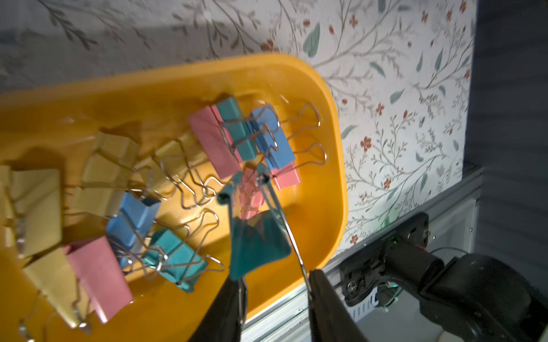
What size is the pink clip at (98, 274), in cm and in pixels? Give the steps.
Physical size ≈ 4.9 cm
Edge pixels: (84, 244), (117, 312)
Size in pixels = √((117 − 84)² + (312 − 244)²) = 76 px
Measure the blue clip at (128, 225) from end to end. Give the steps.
Physical size ≈ 3.3 cm
Edge pixels: (121, 245), (139, 201)
Size in pixels = √((139 − 121)² + (245 − 201)²) = 48 px
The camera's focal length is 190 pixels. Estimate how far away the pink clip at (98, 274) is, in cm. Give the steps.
Depth = focal length × physical size / size in pixels = 190 × 4.9 / 76 = 12.3 cm
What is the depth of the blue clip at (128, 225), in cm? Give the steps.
Depth = focal length × physical size / size in pixels = 190 × 3.3 / 48 = 13.1 cm
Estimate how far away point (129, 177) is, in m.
0.141
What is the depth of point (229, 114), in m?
0.153
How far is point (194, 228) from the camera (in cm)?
17.7
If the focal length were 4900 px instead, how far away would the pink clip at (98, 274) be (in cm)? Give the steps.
Depth = focal length × physical size / size in pixels = 4900 × 4.9 / 76 = 315.9 cm
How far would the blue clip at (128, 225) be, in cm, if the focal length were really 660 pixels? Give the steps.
Depth = focal length × physical size / size in pixels = 660 × 3.3 / 48 = 45.4 cm
